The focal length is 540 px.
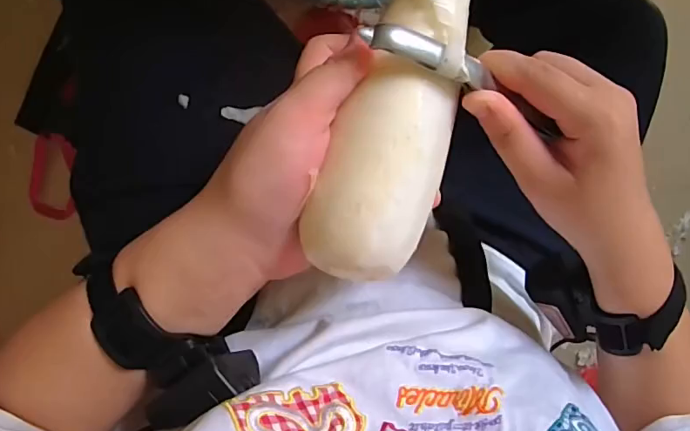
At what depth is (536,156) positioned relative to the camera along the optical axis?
0.814ft

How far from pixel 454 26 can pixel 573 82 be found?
6.4 cm

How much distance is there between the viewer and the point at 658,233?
265 mm

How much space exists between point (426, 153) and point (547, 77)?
73mm

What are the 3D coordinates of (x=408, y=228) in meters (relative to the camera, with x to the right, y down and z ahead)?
(0.028, 0.006, 0.236)

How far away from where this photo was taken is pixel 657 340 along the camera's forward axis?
0.914ft

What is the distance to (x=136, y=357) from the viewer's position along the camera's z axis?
0.255 metres

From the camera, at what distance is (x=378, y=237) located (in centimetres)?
22.4

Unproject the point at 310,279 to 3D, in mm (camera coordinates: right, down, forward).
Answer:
(-20, 38, 313)

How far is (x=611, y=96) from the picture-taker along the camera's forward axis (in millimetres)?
236

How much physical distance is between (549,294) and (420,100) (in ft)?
0.579

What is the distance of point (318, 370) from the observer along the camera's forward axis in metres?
0.259

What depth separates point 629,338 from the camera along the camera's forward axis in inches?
11.42

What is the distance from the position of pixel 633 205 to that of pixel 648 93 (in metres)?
0.336

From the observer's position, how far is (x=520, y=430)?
231 mm

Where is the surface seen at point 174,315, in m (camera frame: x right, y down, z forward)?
(-0.084, 0.051, 0.256)
